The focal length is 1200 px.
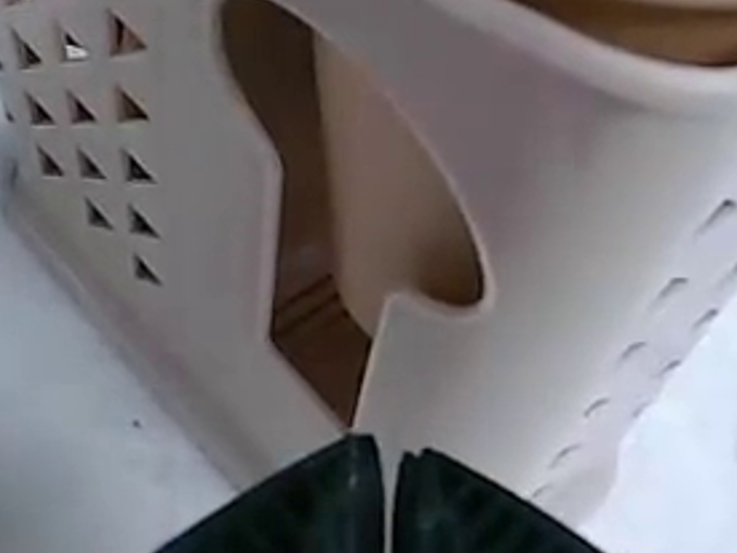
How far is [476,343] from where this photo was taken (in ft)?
0.47

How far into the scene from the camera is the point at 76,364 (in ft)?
0.83

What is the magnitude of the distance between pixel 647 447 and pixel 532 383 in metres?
0.12

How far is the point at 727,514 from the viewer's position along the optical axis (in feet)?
0.82

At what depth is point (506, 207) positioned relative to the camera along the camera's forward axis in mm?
120

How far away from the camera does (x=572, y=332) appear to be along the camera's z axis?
0.14 metres

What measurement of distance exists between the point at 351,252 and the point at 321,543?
5.4 cm

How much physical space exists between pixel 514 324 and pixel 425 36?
1.51 inches

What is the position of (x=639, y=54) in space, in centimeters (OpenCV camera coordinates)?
(2.4, -1.9, 10.4)

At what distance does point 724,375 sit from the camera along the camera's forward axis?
26.9 cm

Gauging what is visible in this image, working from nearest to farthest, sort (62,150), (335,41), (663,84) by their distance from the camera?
(663,84)
(335,41)
(62,150)

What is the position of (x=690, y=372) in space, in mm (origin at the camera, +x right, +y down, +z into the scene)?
(73, 22, 269)

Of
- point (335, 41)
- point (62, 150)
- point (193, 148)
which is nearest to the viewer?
point (335, 41)

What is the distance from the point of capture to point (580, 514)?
24.4cm

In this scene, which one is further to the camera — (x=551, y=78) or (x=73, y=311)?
(x=73, y=311)

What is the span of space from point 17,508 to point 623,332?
0.14 metres

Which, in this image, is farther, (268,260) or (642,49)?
(268,260)

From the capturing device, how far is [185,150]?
0.18 meters

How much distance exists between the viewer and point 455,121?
11.7 centimetres

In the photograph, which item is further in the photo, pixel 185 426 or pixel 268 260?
pixel 185 426

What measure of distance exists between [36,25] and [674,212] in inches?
4.80

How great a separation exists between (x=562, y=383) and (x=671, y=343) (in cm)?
3.1

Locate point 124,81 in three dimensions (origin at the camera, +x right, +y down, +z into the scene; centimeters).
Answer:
(-3.6, -2.9, 18.2)
